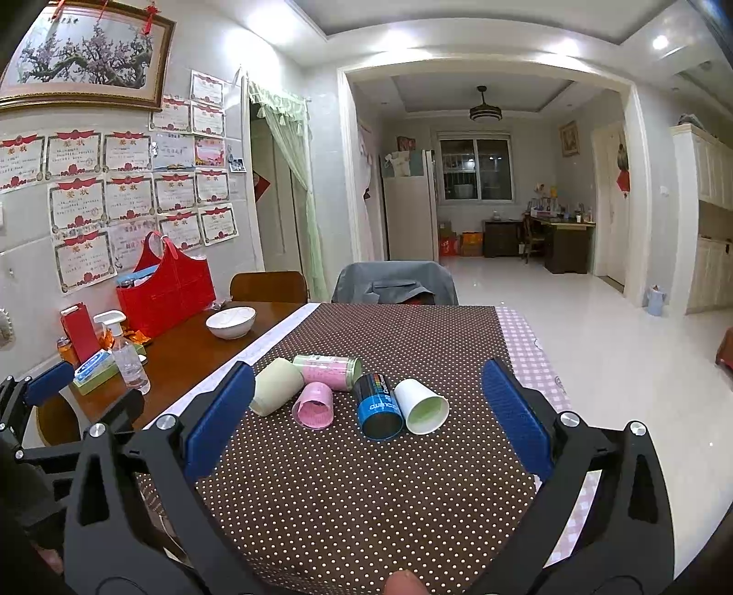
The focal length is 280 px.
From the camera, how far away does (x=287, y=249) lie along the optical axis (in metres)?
2.615

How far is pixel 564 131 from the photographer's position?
3.269m

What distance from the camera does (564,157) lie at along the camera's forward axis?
11.532 feet

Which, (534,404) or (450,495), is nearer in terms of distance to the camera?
(534,404)

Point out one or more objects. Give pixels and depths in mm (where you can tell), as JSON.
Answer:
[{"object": "row mid-desk", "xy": [379, 408], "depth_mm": 384}, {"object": "white cup", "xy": [422, 406]}]

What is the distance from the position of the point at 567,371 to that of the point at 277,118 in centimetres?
273.6

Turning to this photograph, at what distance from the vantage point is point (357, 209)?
2.567 meters

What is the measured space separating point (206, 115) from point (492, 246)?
4.433 meters

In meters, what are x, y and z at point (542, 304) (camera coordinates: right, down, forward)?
(1.746, 0.211, 2.456)

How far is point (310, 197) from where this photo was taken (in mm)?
2466

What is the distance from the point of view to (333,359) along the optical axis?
52.4 centimetres

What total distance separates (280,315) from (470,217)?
4.588 m

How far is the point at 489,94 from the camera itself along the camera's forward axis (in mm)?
3225

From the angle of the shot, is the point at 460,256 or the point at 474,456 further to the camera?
the point at 460,256

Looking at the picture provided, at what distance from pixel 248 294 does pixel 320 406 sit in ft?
3.188

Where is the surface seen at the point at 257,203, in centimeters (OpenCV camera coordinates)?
(-104.3, -75.9, 246.7)

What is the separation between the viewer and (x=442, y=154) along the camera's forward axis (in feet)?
15.117

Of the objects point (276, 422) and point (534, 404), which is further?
point (276, 422)
